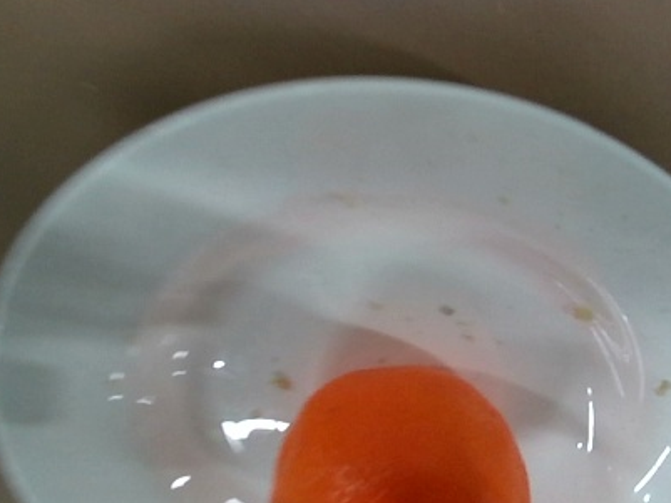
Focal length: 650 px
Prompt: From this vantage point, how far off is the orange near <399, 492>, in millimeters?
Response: 163 mm

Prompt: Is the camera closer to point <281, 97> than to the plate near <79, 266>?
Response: Yes

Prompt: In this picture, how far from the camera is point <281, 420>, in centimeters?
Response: 22.0 cm

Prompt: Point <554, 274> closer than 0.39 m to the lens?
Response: Yes

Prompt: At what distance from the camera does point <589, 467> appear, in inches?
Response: 8.1 in

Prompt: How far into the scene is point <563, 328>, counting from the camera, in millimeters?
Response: 190 mm

